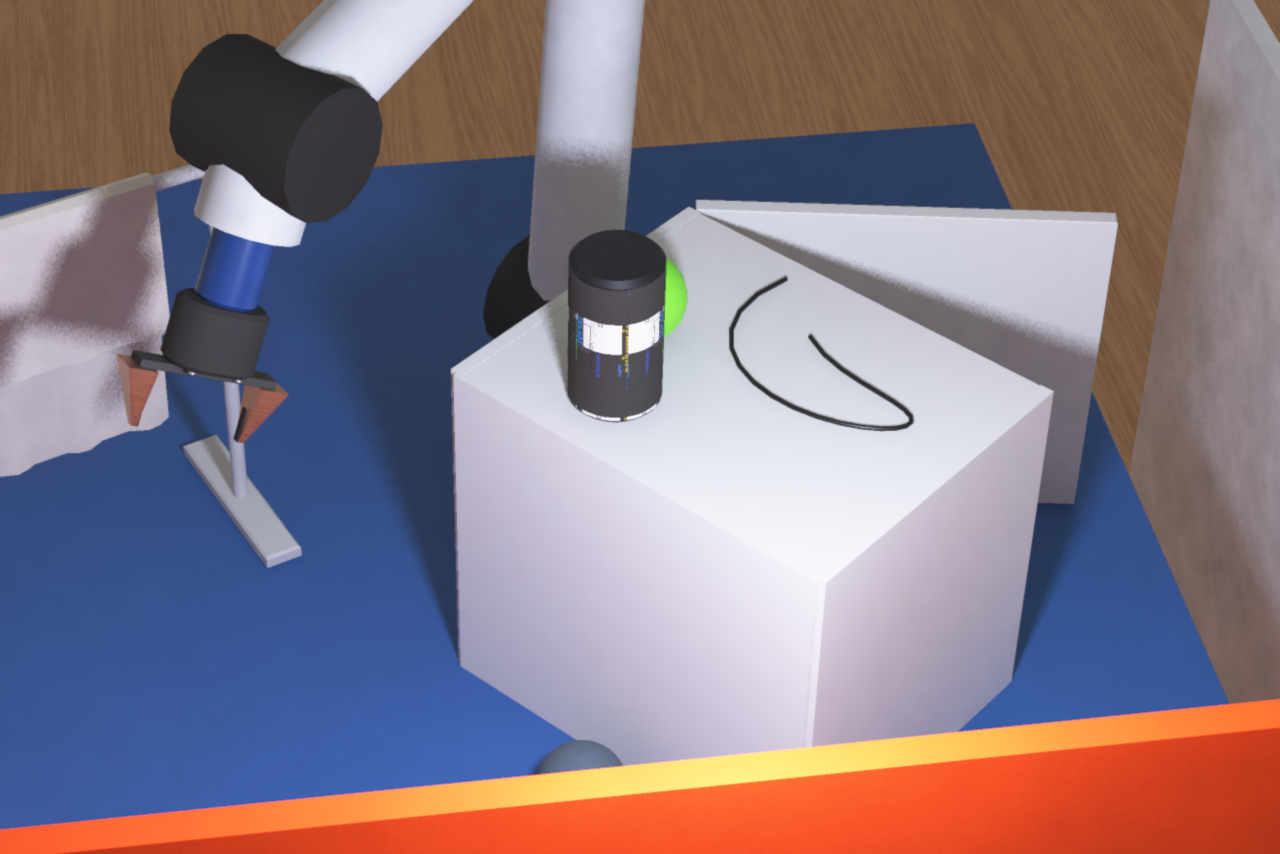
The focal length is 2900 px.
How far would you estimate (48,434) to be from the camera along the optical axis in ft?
7.299

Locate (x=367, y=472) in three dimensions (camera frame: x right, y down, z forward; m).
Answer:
(-0.225, 0.038, 2.392)

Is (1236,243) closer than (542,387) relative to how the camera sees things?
No

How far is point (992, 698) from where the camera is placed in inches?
86.84

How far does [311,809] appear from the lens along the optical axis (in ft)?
4.865

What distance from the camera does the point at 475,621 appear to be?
7.140ft

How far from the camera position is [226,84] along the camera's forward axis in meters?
1.883

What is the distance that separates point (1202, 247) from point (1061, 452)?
23.25 inches

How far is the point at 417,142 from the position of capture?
13.978ft

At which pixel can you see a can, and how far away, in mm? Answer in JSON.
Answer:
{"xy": [616, 325], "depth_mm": 1942}

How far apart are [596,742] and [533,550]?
0.145 m

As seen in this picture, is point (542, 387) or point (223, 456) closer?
point (542, 387)

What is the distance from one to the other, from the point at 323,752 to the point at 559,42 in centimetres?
55.4

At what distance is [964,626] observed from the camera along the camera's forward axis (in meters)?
2.099

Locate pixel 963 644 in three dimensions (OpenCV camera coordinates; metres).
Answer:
(0.235, 0.158, 2.112)

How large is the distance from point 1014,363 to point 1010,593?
22.6 centimetres

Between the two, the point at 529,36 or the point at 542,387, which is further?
the point at 529,36

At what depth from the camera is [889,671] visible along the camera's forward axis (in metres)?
2.027
